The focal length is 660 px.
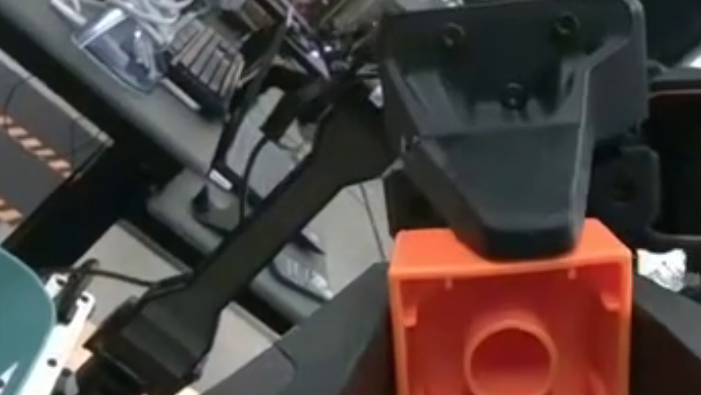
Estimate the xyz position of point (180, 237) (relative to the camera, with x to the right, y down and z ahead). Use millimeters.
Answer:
(-230, 54, 959)

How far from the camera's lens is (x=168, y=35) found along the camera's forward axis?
97.2 centimetres

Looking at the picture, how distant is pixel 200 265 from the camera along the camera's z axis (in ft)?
1.946

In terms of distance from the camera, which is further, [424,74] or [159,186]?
[159,186]

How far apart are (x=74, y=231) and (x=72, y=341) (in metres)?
0.333

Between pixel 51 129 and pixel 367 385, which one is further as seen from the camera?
pixel 51 129

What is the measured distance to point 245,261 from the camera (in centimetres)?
58.1

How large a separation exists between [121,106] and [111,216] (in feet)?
0.532

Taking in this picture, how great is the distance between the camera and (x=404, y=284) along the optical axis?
0.286 ft

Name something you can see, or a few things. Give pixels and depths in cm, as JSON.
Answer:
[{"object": "orange block", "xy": [512, 351], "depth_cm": 8.9}]

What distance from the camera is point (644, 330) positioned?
0.080 m

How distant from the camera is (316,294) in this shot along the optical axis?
3.717 ft

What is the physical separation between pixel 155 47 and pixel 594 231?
0.956 meters

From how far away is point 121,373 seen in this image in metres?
0.601

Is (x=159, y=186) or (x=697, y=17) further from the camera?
(x=159, y=186)

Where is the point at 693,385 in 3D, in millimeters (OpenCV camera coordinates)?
(37, 20, 67)

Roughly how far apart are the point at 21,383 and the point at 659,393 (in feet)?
1.538

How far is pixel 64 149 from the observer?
9.285ft
